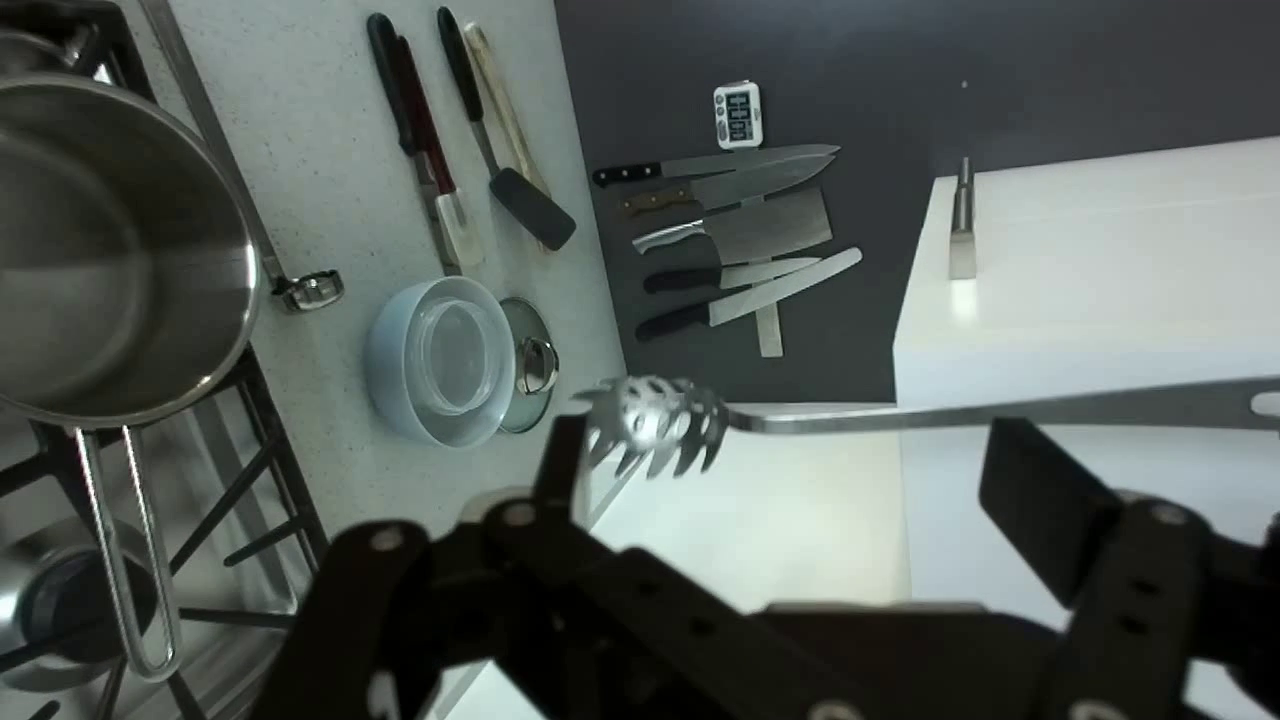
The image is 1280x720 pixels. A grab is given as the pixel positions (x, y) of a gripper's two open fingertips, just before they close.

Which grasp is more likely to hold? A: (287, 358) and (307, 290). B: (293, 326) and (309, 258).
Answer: B

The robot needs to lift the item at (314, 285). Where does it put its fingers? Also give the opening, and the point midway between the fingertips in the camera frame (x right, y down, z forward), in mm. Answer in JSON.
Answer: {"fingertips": [[291, 271], [313, 314]], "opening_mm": 41, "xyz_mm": [-296, -60, 633]}

